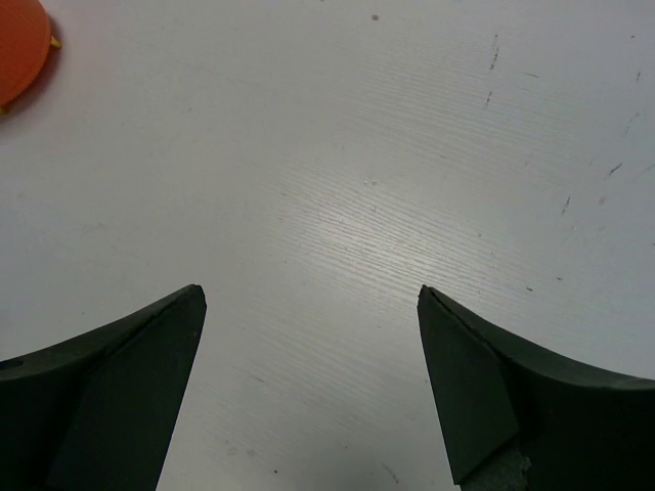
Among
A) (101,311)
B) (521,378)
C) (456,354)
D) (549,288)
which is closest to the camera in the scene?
(521,378)

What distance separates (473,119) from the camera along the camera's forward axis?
12.57 inches

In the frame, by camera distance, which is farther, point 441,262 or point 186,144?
point 186,144

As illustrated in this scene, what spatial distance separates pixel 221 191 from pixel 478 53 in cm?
24.6

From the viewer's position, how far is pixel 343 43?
0.357 meters

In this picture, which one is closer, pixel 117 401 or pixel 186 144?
pixel 117 401

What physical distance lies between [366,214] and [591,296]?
16.9 centimetres

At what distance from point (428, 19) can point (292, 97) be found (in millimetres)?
136

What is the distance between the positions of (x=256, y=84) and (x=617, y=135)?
29.7cm

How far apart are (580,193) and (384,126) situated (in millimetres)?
157

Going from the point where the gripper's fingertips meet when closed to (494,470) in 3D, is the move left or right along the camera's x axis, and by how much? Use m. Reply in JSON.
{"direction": "right", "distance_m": 0.042}

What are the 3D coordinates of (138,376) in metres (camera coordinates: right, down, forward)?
(-0.047, 0.031, 0.098)

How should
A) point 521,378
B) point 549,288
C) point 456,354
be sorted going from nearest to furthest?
point 521,378
point 456,354
point 549,288

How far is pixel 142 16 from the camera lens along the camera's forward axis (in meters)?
0.408

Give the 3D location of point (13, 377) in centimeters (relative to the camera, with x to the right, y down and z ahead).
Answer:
(-5.1, 2.0, 6.4)

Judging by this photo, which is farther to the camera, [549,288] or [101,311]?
[101,311]

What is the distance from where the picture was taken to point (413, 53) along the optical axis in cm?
34.2

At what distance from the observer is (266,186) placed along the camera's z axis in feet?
1.115

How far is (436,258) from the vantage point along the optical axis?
0.988 feet

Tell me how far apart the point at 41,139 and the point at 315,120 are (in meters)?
0.282

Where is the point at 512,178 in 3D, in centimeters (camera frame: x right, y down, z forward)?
(14.0, -5.6, 30.4)

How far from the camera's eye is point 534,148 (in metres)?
0.305

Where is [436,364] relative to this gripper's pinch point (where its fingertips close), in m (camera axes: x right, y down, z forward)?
(0.041, 0.019, -0.023)

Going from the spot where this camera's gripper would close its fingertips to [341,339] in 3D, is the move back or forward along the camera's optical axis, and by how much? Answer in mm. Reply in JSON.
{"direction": "forward", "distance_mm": 152}

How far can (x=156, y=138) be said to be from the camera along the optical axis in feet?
1.222

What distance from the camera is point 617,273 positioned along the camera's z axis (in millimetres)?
276

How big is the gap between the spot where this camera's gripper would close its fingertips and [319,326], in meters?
0.162
